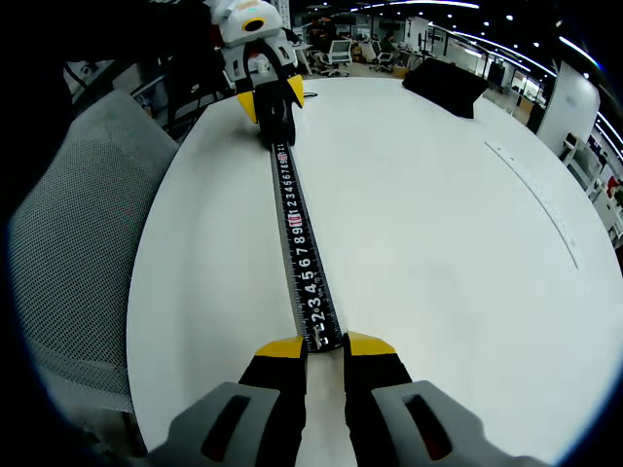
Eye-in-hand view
- Please estimate how far the point at column 187, row 138 lies from the point at column 321, row 394. (in m) No need to be exact. Return JSON.
- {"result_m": 0.47}
- Please estimate how far the point at column 259, row 337 lies from the point at column 200, row 243. (in m) No need to be exact. Return JSON.
- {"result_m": 0.11}
- Please estimate how far the point at column 416, row 228 lies from the point at column 360, row 112. (in m) No need to be exact. Return JSON.
- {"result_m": 0.26}
- distance camera the point at column 432, row 370
(in m) No need to be exact. Return JSON.
- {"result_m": 0.11}
- Out of the point at column 360, row 112 and the point at column 416, row 228, which is closer in? Return JSON.
- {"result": "point at column 416, row 228"}
